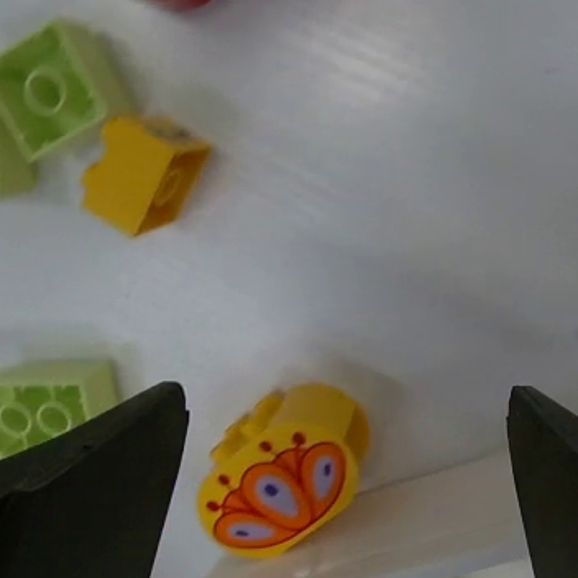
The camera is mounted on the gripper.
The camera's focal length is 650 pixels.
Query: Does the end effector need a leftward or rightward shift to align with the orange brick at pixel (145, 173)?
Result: Left, that's it.
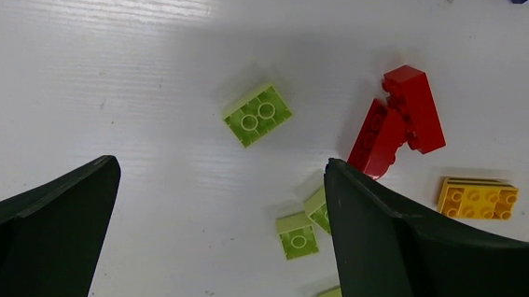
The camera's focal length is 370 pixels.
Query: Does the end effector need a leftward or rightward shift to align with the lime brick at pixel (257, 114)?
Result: Right, that's it.
